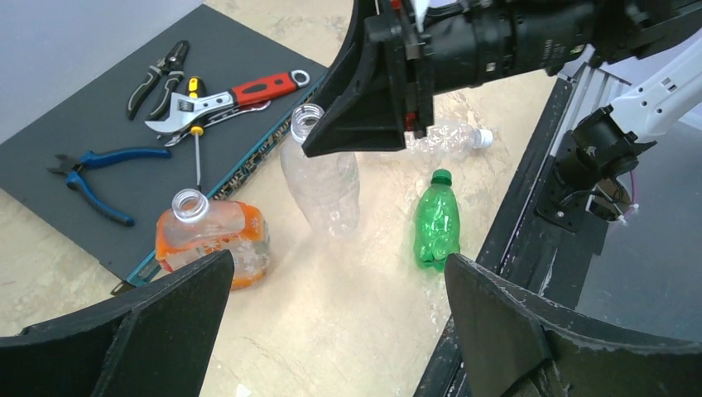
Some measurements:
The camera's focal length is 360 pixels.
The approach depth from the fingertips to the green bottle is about 23 cm.
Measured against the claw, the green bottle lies right.
